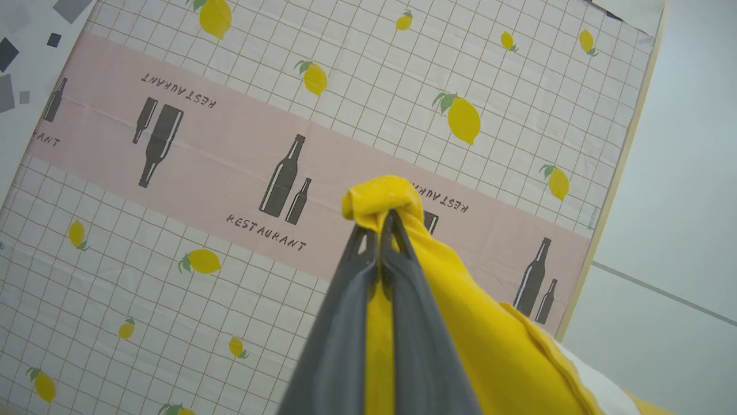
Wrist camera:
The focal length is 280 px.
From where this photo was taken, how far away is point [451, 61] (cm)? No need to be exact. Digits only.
64
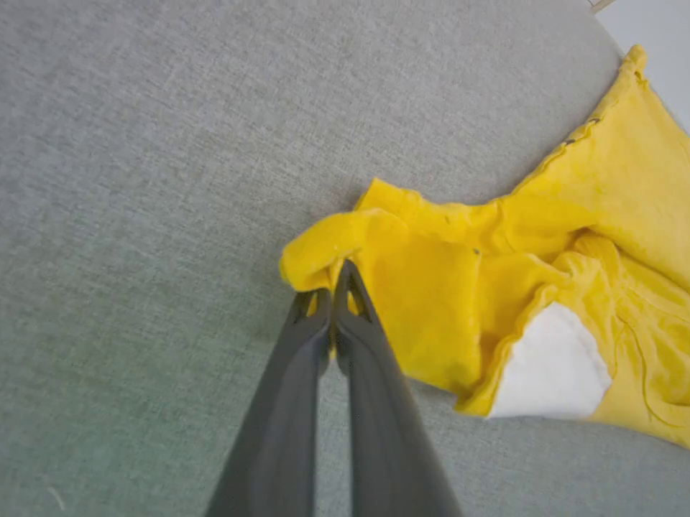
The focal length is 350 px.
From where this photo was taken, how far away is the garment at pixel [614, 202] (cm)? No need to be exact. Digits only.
21
